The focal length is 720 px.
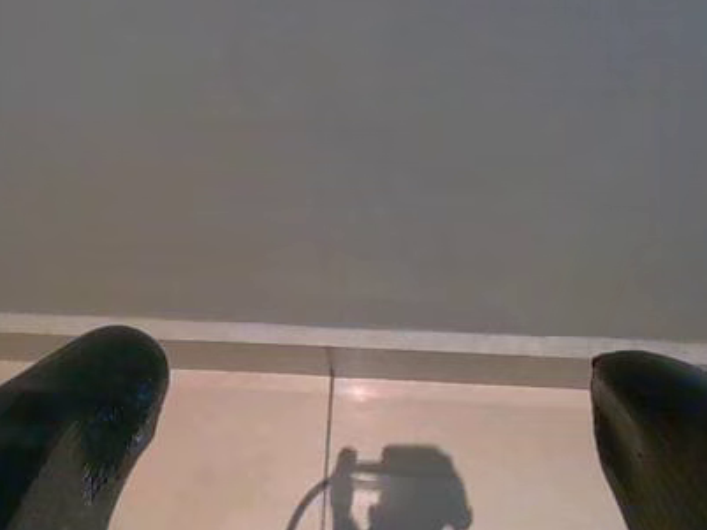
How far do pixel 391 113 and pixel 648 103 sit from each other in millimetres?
117

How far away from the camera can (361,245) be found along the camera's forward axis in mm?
485

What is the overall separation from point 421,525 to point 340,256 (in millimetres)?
323

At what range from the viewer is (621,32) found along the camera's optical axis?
0.973 ft

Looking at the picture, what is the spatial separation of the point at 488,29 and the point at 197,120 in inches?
5.97

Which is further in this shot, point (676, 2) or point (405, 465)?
point (405, 465)

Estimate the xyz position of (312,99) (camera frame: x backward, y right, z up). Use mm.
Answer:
(-344, -20, 79)

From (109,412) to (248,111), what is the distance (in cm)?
29.3

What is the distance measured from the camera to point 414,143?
37.3 centimetres

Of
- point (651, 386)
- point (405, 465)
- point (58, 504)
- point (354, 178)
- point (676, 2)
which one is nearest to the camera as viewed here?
point (58, 504)

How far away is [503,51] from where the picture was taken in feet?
1.015

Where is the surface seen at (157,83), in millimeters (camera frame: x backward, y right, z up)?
(-339, -95, 87)

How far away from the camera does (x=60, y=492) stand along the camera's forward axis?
6.7 cm

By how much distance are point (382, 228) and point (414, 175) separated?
6.6cm

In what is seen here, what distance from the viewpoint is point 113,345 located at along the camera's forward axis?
0.300 ft

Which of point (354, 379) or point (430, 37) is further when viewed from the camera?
point (354, 379)

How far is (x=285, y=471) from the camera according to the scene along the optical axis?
0.698 m

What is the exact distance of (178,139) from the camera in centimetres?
38.1

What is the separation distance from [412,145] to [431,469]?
421 millimetres

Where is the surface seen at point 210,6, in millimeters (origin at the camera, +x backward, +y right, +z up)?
(-293, -59, 106)

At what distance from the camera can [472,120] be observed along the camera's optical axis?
35.2 cm

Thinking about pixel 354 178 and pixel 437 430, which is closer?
pixel 354 178

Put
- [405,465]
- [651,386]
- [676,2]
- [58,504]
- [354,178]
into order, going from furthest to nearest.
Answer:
1. [405,465]
2. [354,178]
3. [676,2]
4. [651,386]
5. [58,504]
